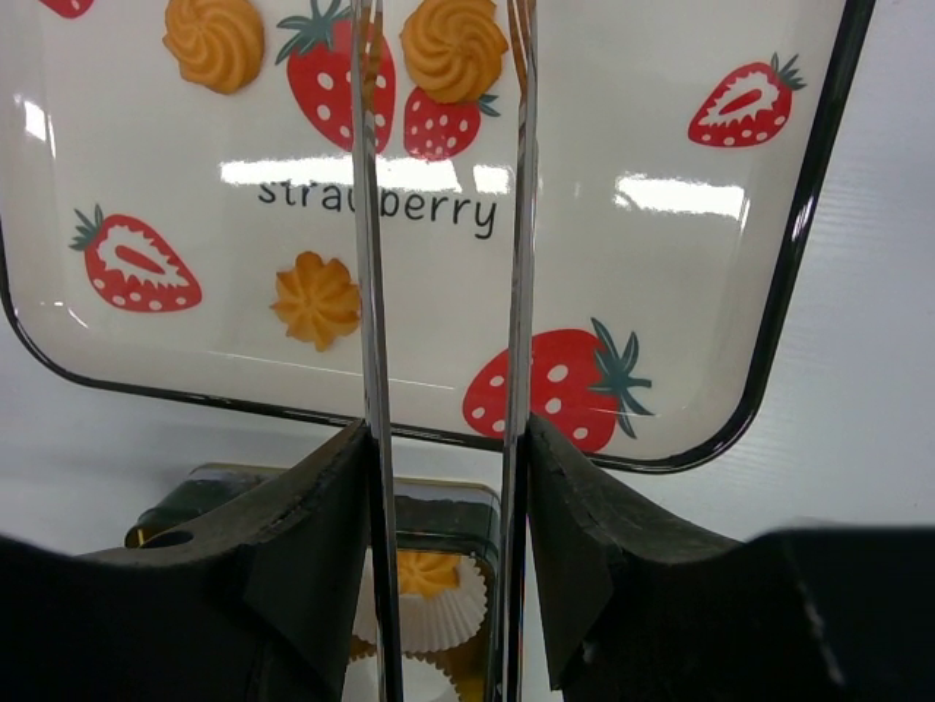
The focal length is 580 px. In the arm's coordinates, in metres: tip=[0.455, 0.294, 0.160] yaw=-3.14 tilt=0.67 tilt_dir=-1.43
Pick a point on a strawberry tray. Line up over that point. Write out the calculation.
Strawberry tray: at (177, 193)
Going straight down, the gripper lands at: (488, 341)
Error right in the image ≈ -0.142 m
Error up in the image ≈ 0.069 m
Image right, in the arm's axes = (cos(yaw), sin(yaw)) = (cos(-3.14), sin(-3.14)) = (-1.000, -0.002)
Image up, in the arm's axes = (-sin(yaw), cos(yaw)) = (0.002, -1.000)
Move = error right × image right + error up × image up = -0.142 × (-1.000, -0.002) + 0.069 × (0.002, -1.000) = (0.142, -0.069) m
Target = tip + move = (0.455, 0.294) + (0.142, -0.069) = (0.597, 0.225) m
Length of the move = √(0.142² + (-0.069)²) = 0.158 m
Lined up to begin with (within 0.02 m)? 0.158 ≥ 0.02, so no
